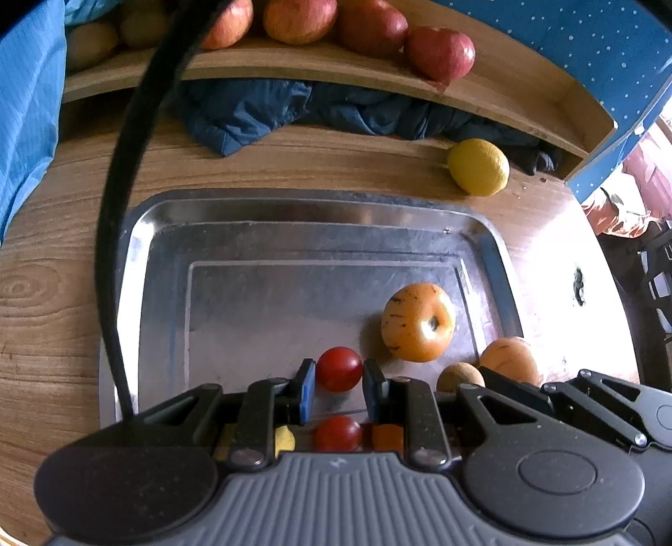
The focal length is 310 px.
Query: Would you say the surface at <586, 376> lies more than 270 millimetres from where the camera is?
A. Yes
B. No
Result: B. No
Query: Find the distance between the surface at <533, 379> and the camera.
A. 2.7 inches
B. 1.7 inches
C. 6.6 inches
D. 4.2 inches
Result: C. 6.6 inches
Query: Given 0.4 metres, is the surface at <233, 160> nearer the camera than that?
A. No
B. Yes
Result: B. Yes
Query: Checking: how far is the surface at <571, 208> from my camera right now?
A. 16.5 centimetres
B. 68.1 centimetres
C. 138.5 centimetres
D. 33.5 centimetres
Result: D. 33.5 centimetres
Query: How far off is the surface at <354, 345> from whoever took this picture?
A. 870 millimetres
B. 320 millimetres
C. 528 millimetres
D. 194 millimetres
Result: D. 194 millimetres
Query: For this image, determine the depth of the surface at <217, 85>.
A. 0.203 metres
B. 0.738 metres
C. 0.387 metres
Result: A. 0.203 metres
